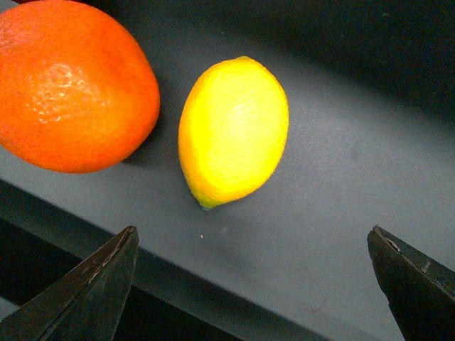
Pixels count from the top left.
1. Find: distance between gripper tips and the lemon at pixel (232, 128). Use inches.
2.4
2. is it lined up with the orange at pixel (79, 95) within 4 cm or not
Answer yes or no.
no
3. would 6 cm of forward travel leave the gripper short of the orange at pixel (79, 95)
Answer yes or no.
no
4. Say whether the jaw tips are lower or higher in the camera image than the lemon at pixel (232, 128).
lower
